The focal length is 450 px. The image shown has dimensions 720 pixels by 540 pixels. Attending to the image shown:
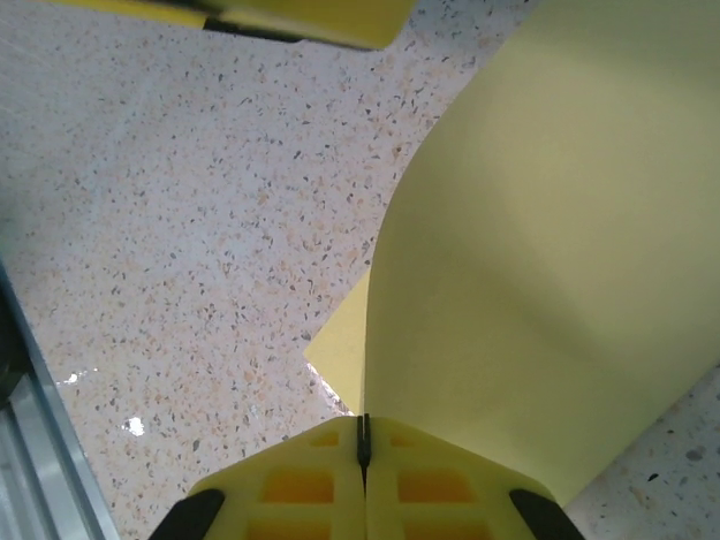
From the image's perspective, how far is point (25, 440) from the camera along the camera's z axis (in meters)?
0.256

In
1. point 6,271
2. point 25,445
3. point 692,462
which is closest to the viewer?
point 692,462

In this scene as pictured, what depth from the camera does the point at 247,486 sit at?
0.205 feet

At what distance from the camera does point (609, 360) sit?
12.0 centimetres

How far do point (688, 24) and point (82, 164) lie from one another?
1.003 ft

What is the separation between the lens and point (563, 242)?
0.420 ft

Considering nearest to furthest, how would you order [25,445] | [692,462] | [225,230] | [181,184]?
[692,462], [225,230], [181,184], [25,445]

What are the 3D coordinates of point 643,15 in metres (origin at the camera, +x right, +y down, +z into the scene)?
(0.081, -0.073, 0.129)

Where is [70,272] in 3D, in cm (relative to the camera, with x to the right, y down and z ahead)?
(-17.1, 0.1, 26.5)

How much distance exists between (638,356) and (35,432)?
30.1cm

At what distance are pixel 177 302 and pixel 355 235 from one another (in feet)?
0.325

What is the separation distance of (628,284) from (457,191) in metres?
0.056

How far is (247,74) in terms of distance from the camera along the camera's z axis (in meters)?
0.218

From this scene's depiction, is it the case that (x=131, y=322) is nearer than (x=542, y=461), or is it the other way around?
(x=542, y=461)

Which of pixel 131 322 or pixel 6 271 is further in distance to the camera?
pixel 6 271

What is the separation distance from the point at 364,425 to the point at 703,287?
9.4cm

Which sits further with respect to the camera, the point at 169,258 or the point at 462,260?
the point at 169,258

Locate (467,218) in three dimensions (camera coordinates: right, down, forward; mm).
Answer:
(34, -16, 143)

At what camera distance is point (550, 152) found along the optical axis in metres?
0.134

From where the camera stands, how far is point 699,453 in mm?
111

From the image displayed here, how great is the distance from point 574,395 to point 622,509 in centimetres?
3.1

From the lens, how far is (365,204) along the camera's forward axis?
0.565ft

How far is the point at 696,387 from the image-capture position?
0.114 m
